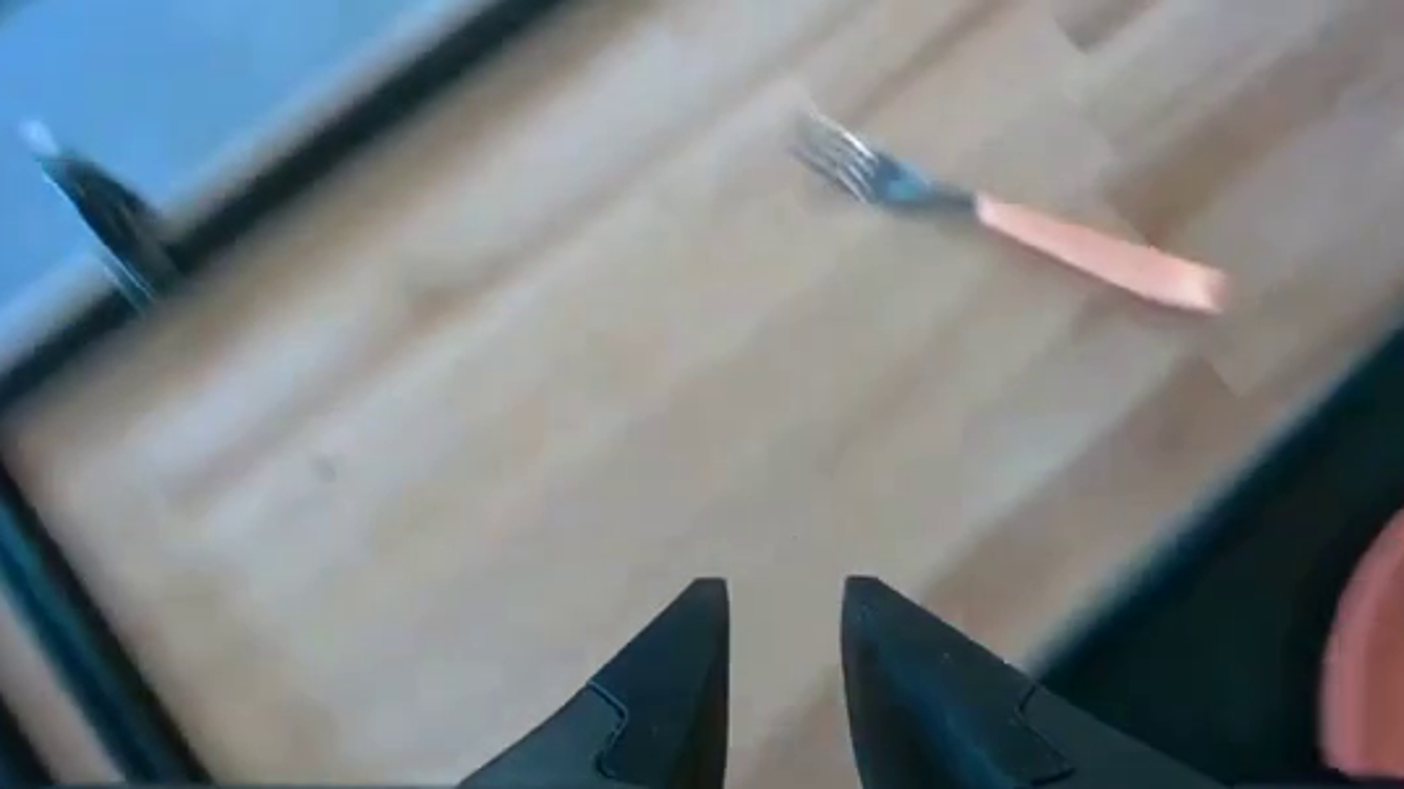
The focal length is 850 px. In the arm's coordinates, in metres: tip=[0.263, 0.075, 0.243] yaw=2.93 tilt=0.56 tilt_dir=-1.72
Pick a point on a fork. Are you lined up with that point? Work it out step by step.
Fork: at (1177, 283)
Going straight down, the gripper lands at: (764, 643)
Gap right in the picture ≈ 0.183 m
Gap up in the picture ≈ 0.156 m
Picture right, in the arm's axes = (cos(yaw), sin(yaw)) = (cos(2.93), sin(2.93)) = (-0.978, 0.210)
Picture up, in the arm's axes = (-sin(yaw), cos(yaw)) = (-0.210, -0.978)
Move = gap right × picture right + gap up × picture up = 0.183 × (-0.978, 0.210) + 0.156 × (-0.210, -0.978) = (-0.212, -0.114) m
Target = tip + move = (0.263, 0.075) + (-0.212, -0.114) = (0.051, -0.039) m
Distance to move = √((-0.212)² + (-0.114)²) = 0.241 m
Lined up (within 0.02 m)? 0.241 ≥ 0.02, so no
